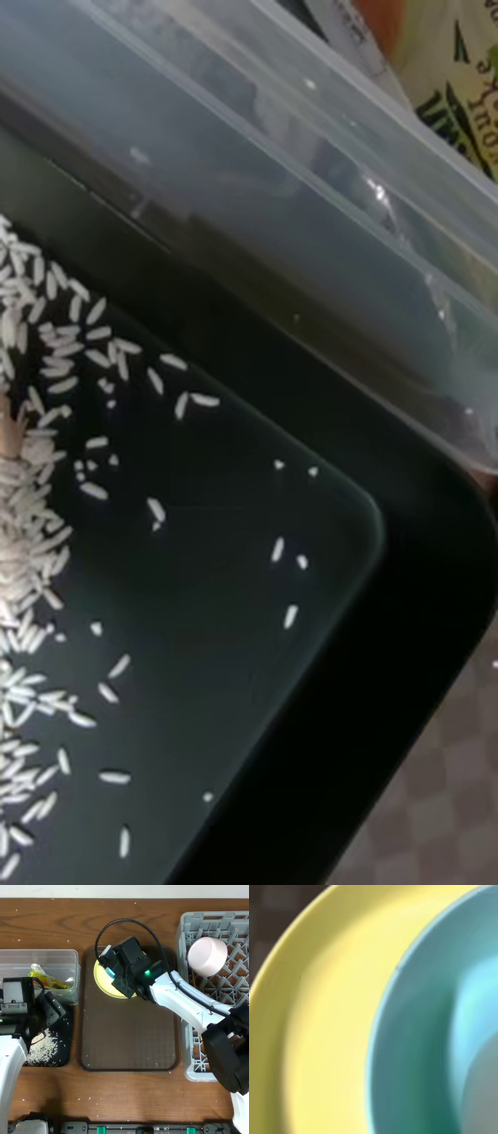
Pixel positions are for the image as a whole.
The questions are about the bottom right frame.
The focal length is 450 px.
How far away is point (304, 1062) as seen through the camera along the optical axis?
0.496ft

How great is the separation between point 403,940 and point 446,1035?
36 mm

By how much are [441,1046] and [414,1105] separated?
0.075ft

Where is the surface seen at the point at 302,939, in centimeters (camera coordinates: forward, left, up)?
(14.7, 2.1, 2.1)

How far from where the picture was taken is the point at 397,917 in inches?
6.08

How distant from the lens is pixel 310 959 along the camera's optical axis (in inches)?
5.87

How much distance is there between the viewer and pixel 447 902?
15.7 centimetres

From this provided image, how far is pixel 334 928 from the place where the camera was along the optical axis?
0.150 metres

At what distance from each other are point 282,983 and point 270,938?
0.027 m

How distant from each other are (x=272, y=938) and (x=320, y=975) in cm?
2.6

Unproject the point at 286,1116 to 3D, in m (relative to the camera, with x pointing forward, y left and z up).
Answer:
(0.149, 0.027, -0.035)

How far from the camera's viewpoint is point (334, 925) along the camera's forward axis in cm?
14.9

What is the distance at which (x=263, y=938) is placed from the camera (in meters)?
0.166

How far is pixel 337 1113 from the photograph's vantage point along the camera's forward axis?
0.494 ft
